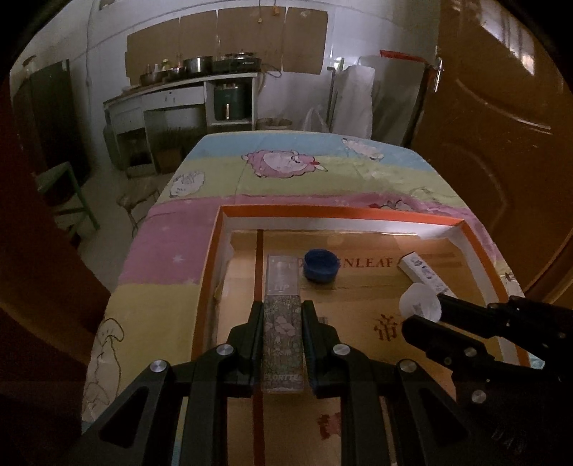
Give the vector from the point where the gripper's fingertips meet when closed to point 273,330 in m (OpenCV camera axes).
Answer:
(-0.005, 0.005, -0.026)

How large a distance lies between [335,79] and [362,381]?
207.0 centimetres

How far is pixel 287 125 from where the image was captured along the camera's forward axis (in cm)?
157.7

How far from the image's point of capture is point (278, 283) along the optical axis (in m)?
0.121

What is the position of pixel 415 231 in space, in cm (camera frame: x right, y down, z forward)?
(15.6, -2.2, 22.7)

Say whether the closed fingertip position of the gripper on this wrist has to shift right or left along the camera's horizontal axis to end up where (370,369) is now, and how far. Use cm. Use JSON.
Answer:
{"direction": "right", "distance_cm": 3.1}

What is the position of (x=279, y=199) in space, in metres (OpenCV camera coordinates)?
(-0.005, -0.061, 0.262)

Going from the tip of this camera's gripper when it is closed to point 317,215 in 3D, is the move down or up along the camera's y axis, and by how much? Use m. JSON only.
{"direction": "up", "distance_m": 0.069}

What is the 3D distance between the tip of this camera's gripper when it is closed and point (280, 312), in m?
0.021

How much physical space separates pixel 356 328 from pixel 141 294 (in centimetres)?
18.1

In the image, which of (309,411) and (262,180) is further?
(262,180)

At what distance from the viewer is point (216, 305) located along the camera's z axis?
16.1 centimetres

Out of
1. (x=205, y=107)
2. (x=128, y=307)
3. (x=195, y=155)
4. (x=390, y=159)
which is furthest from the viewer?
(x=205, y=107)

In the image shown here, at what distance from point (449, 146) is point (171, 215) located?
0.935 metres

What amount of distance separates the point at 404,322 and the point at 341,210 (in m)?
0.126

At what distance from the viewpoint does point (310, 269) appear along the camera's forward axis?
175mm

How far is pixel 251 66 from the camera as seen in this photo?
1004 mm

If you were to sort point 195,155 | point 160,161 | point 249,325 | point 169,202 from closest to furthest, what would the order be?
1. point 249,325
2. point 169,202
3. point 195,155
4. point 160,161

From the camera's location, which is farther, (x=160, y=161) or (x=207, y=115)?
(x=160, y=161)

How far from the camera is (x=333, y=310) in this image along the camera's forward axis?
0.542ft

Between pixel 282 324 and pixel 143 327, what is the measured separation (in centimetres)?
12.0

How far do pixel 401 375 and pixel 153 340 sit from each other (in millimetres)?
163

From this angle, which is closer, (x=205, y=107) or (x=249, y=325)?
(x=249, y=325)

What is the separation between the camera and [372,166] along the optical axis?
0.351 metres

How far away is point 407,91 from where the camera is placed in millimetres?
861

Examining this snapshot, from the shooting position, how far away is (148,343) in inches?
5.30

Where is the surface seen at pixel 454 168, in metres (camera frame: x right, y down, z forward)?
(0.640, -0.306, 0.597)
